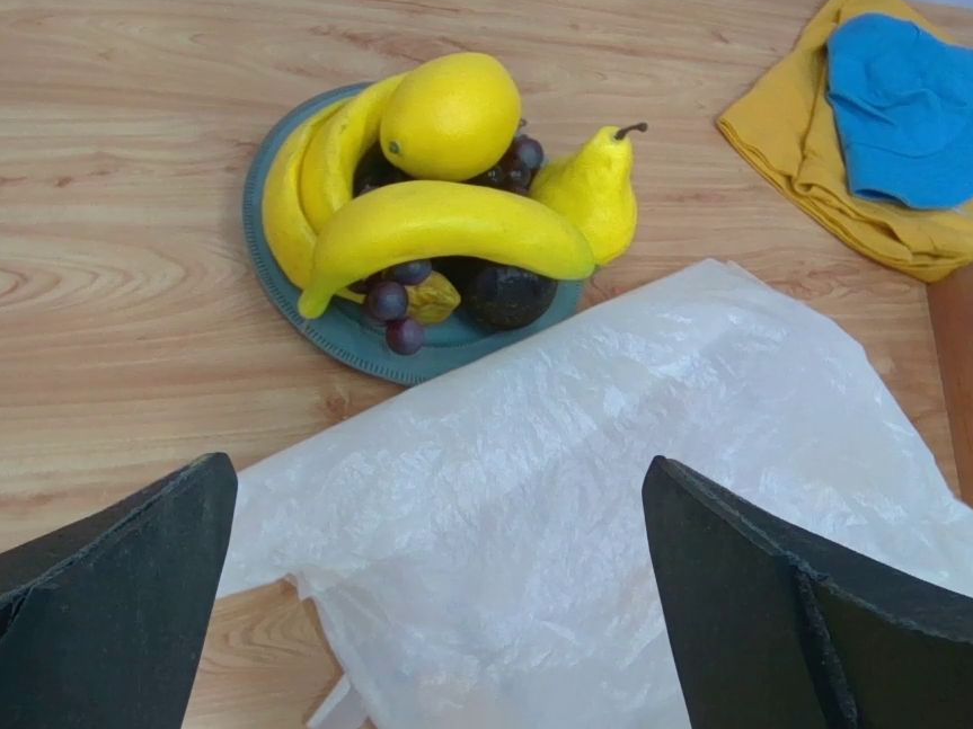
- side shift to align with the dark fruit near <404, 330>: left by 2.1 cm
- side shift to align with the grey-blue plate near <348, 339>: left by 5.4 cm
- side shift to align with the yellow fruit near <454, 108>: right by 0.5 cm
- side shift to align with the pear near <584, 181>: right by 8.1 cm
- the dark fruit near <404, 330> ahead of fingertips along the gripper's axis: 18.7 cm
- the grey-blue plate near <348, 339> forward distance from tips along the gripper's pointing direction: 20.7 cm
